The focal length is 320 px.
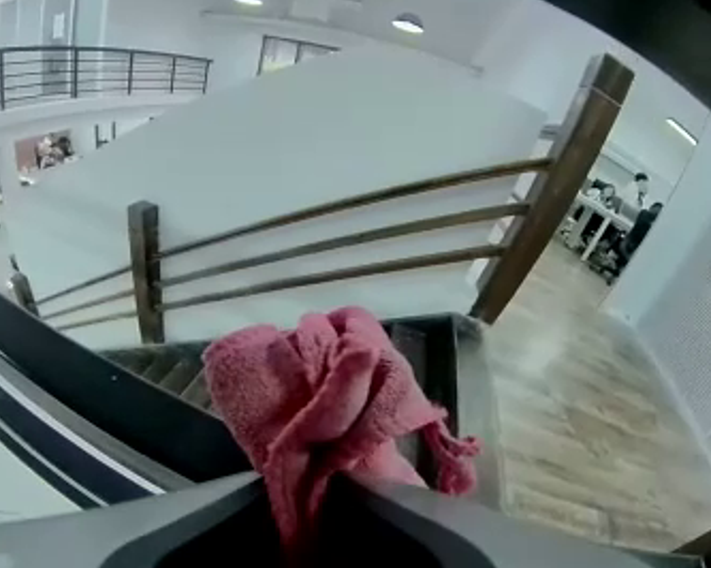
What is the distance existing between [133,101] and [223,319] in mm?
5200

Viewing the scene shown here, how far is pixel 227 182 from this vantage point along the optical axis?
1.423 meters

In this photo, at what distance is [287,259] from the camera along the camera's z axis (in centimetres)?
150.7

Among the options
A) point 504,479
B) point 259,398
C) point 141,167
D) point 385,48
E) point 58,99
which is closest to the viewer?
point 259,398

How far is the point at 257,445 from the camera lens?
88 millimetres

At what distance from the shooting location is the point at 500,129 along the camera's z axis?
3.670 feet

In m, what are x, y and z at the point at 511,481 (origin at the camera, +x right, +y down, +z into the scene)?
(0.437, 0.517, 0.743)

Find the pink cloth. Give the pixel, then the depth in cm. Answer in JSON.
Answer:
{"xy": [304, 393], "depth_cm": 9.3}

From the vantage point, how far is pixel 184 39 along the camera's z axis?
5.094 meters

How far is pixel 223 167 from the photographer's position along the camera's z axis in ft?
4.579

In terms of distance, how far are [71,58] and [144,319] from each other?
4.605 meters

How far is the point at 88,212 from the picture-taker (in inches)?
66.13

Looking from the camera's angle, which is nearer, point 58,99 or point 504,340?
point 504,340

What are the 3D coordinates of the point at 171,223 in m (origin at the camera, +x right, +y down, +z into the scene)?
(-0.993, -0.355, 1.587)

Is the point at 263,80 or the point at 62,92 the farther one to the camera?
the point at 62,92

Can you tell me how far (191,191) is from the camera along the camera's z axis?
1.478 meters

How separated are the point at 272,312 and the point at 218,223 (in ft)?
1.786

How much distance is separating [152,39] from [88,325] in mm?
5468
